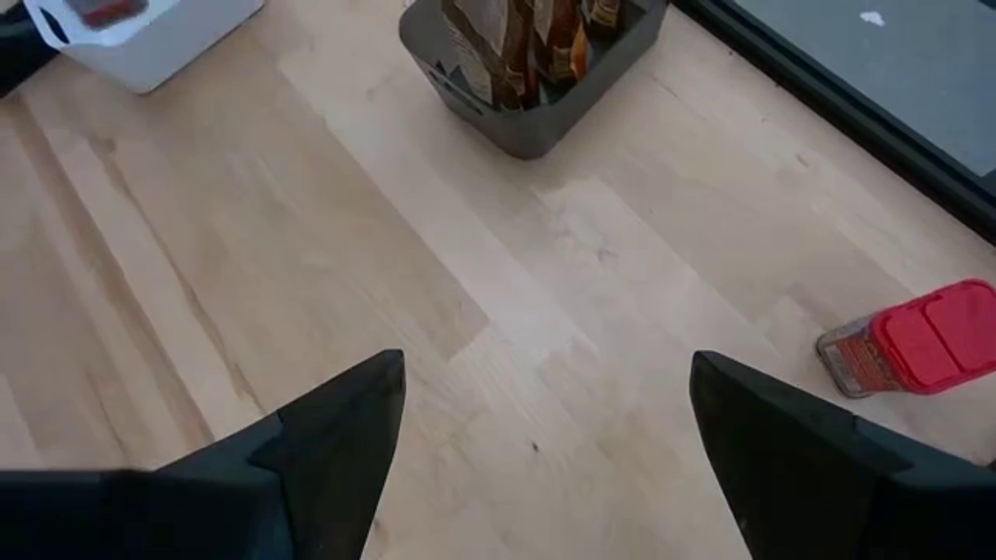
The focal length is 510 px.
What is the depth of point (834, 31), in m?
0.394
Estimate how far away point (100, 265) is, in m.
0.473
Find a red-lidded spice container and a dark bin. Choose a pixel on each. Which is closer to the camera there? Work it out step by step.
Red-lidded spice container: pixel (918, 349), depth ≈ 26.6 cm
Dark bin: pixel (523, 133), depth ≈ 37.1 cm
Comparison: 26.6 < 37.1
Answer: red-lidded spice container
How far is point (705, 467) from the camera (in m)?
0.342
